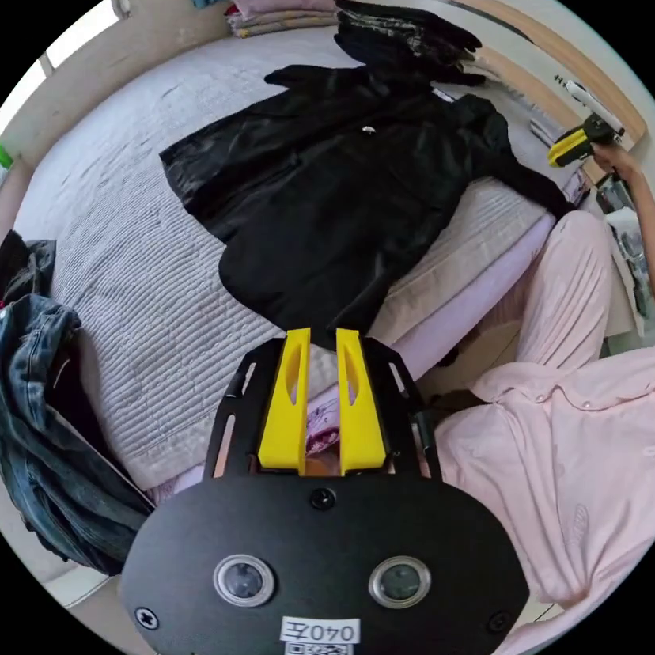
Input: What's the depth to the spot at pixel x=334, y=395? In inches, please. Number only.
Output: 8.8
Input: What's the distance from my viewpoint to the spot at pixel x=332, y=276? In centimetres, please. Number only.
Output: 23.4
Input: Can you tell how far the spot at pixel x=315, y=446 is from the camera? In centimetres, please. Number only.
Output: 22.0
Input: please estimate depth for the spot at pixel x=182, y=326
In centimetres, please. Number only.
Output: 22.1
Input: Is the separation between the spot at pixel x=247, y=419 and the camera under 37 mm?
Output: no
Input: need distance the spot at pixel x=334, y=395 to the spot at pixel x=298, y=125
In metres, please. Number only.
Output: 0.415
